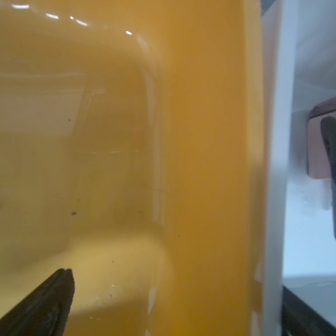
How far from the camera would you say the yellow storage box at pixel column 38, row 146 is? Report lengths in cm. 10.4 centimeters from the camera.
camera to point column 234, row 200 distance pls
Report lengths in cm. It's about 7.4 centimeters away.
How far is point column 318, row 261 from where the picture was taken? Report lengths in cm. The camera is 17.3 centimeters from point column 318, row 261.
